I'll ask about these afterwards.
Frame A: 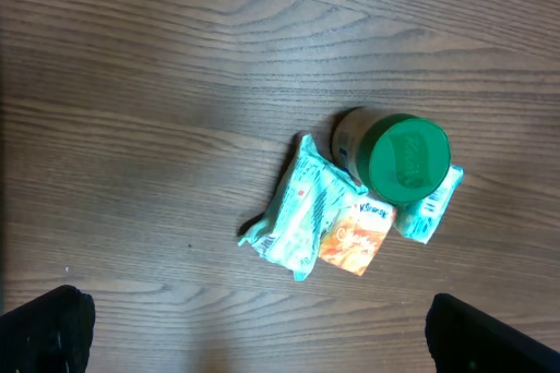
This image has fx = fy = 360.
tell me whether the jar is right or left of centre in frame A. right
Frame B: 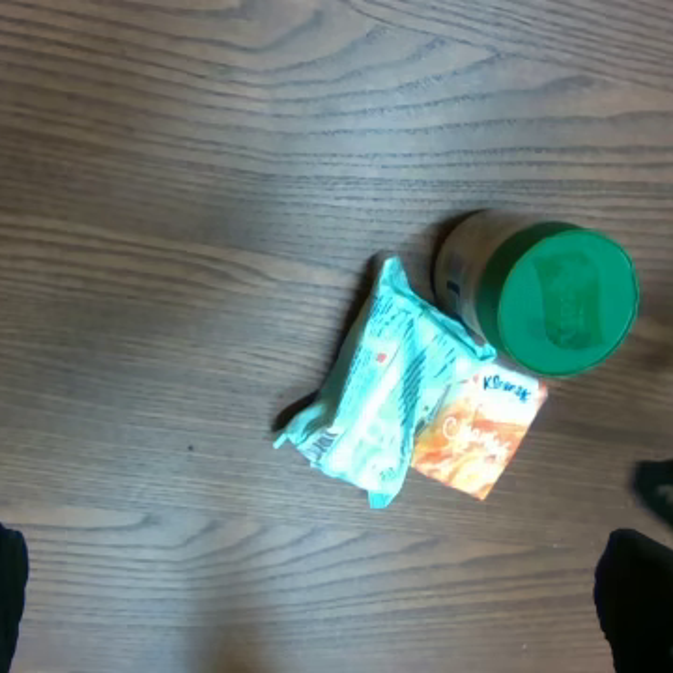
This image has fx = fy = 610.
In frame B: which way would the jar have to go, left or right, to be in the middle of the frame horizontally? left
